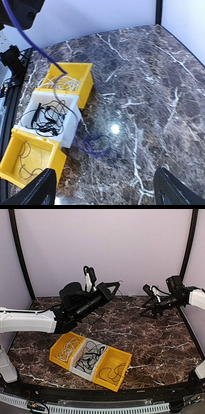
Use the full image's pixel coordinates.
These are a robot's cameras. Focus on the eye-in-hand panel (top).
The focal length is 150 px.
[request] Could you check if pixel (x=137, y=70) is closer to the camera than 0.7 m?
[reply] Yes.
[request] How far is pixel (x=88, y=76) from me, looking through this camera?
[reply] ~41.3 cm.
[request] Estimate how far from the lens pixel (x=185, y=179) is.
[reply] ~26.0 cm.
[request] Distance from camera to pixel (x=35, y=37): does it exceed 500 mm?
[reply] Yes.
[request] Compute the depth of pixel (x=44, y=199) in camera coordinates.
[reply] ~7.6 cm.
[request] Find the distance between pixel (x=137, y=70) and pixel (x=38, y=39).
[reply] ~56.7 cm.
